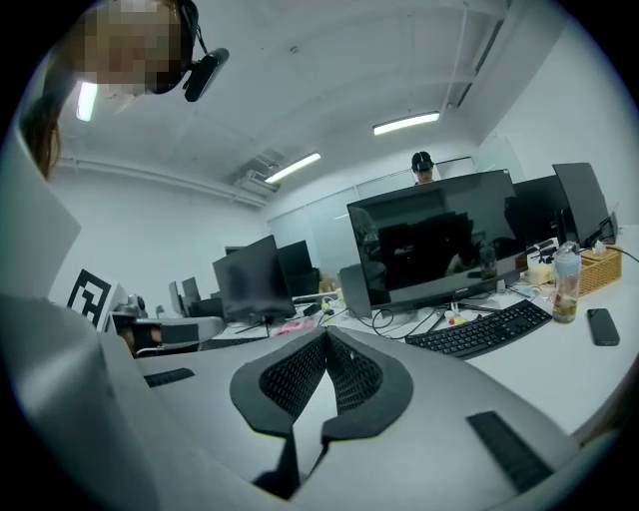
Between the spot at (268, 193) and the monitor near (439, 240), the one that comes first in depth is the monitor near (439, 240).
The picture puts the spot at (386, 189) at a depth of 2.68 m.
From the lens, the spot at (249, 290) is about 0.72 m away.
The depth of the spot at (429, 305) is 0.50 m.
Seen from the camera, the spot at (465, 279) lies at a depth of 0.37 m.
